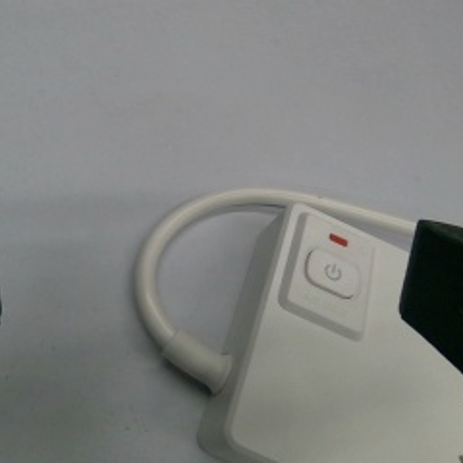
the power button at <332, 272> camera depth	5.4 in
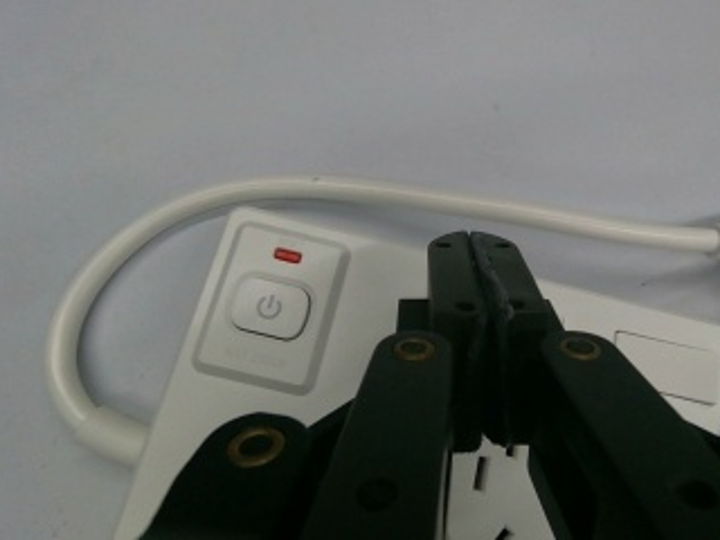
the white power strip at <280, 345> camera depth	4.6 in
